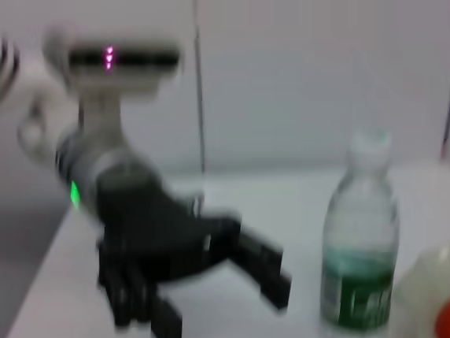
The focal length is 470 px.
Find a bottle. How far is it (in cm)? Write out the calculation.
Location: (360, 228)
Endpoints: (323, 242), (397, 245)
Size in the image = √((397 − 323)² + (245 − 242)²) = 74 px
Actual size ≈ 5.7 cm
Depth = focal length × actual size ÷ size in the image = 470 × 5.7 ÷ 74 = 36.2 cm
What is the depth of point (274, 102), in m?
0.752
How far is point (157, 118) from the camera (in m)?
0.748
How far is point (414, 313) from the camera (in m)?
0.388
